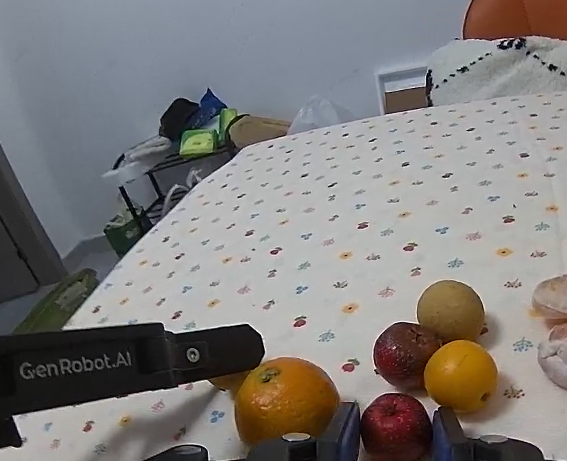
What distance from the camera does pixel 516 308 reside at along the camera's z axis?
19.2 centimetres

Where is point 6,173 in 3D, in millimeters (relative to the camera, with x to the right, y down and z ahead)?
(-1454, -329, 2335)

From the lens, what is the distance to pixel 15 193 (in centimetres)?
236.7

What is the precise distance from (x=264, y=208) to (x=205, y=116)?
154.8 centimetres

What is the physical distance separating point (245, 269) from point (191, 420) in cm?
11.7

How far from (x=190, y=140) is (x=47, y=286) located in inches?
56.26

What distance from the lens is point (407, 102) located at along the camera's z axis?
1557mm

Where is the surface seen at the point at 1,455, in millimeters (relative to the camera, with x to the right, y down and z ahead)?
(-172, 119, 240)

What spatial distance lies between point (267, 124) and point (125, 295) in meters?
1.448

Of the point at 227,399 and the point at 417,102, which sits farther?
the point at 417,102

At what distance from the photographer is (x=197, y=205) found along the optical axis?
1.454 ft

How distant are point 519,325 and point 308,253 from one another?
0.140m

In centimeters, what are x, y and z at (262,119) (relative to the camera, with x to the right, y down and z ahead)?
(-8.4, -38.6, 174.9)

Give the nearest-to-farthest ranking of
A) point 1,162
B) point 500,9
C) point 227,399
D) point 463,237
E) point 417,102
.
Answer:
point 227,399 < point 463,237 < point 500,9 < point 417,102 < point 1,162

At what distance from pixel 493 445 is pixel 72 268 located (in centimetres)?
281.0

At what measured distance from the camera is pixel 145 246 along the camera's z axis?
0.405 m

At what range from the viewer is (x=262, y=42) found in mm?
1735

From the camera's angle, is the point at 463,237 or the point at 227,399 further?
the point at 463,237

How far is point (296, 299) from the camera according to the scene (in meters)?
0.259

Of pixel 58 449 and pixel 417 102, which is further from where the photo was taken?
pixel 417 102

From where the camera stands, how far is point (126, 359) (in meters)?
0.124

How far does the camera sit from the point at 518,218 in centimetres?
24.7

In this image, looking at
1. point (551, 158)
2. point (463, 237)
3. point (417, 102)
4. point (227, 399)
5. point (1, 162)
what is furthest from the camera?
point (1, 162)
